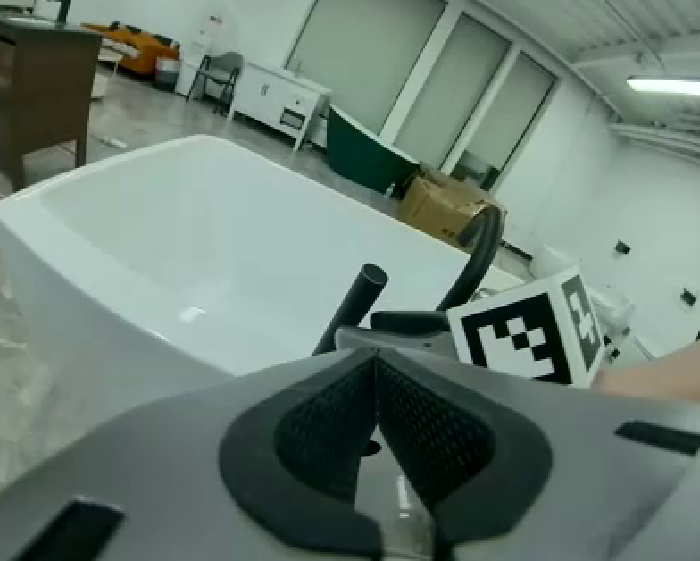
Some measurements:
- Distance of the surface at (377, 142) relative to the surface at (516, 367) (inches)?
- approx. 116.8 inches
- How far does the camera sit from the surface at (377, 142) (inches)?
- approx. 104.6 inches
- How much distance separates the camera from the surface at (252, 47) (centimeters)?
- approx. 267.6 centimeters
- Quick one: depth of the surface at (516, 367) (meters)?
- approx. 0.132 meters
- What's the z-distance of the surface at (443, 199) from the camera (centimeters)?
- approx. 225.5 centimeters
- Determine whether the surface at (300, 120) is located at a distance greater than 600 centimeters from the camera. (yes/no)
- no
